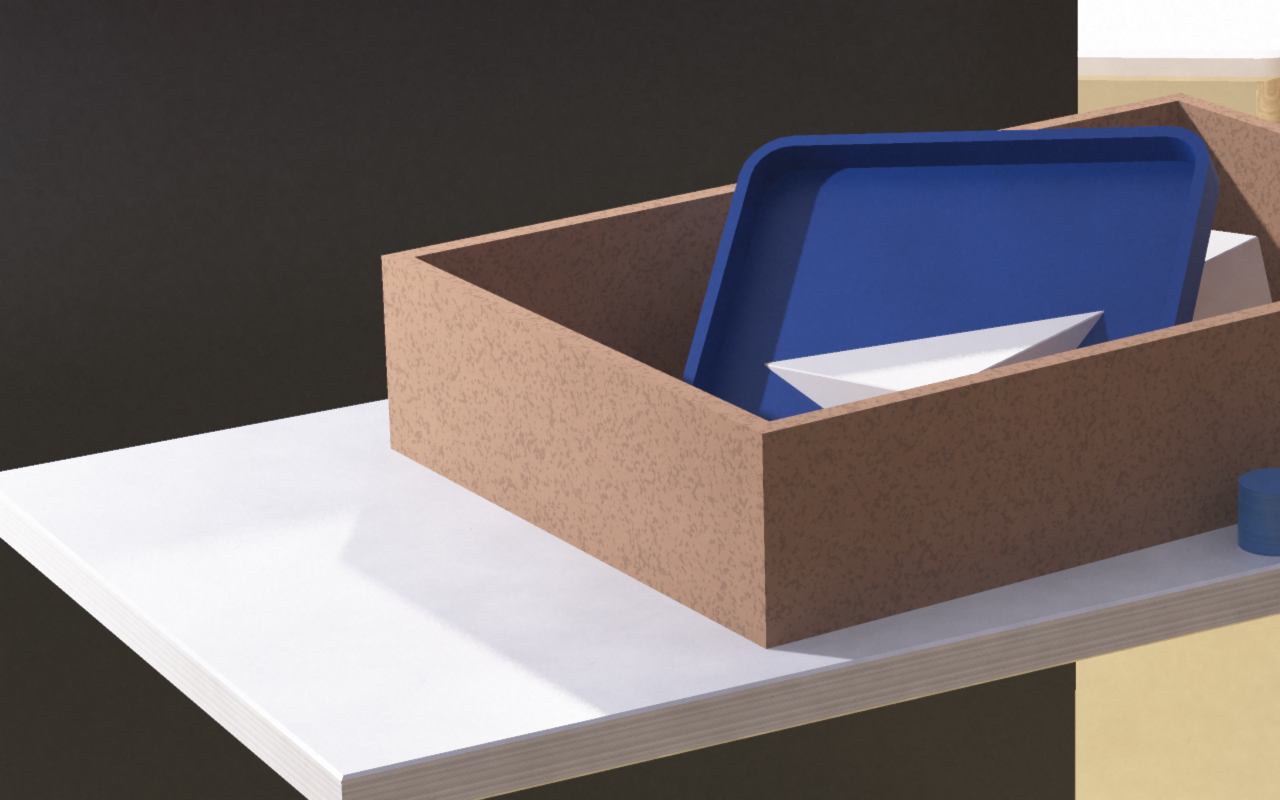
Next, the distance between pixel (791, 118) and pixel (1065, 126). (in m)
0.32
Let me check the distance from pixel (1244, 223) to pixel (817, 488). (in m)
0.64
Let me check the distance from pixel (1150, 553) to pixel (1186, 166). (in m)
0.27
